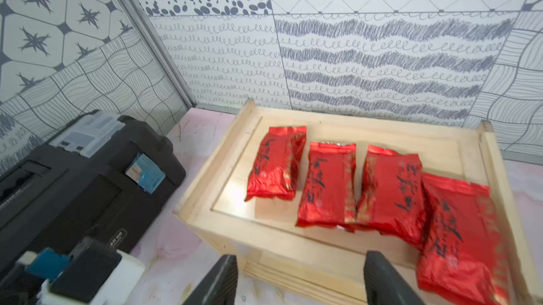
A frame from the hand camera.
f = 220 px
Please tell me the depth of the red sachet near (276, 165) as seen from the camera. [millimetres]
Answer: 234
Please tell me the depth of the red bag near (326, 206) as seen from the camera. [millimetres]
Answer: 205
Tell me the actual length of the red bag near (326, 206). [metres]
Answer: 0.087
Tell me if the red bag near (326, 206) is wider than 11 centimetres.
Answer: No.
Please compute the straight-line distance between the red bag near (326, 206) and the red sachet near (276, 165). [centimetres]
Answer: 6.6
